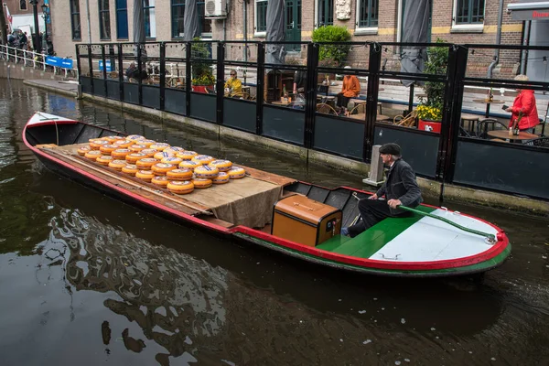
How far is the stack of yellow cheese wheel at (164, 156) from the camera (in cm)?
1002.3
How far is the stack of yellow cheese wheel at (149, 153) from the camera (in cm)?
1036.7
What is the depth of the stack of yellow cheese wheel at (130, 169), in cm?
966.8
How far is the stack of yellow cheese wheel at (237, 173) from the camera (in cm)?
936.7
